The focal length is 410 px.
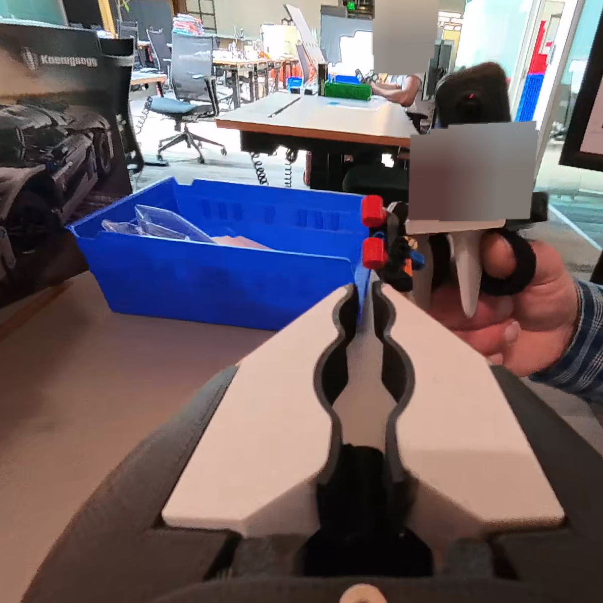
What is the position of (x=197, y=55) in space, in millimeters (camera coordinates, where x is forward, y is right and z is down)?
(4067, -842, -2196)

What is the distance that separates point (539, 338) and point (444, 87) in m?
0.172

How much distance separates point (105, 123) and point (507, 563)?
63.2 cm

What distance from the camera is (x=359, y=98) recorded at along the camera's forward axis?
2.631m

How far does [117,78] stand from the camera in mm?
2239

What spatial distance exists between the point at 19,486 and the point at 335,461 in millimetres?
321

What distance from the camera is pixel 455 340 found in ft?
0.321

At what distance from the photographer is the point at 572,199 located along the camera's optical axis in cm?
360.2

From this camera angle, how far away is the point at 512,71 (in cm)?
443.8

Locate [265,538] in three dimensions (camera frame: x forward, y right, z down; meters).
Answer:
(0.063, -0.005, 0.038)

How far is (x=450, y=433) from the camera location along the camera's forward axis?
7.2 cm

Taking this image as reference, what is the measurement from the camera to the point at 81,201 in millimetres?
565

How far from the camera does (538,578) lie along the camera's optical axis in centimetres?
4.8

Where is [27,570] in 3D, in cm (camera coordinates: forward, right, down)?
(25.7, -15.4, 15.8)

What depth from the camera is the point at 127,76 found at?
2.314 m
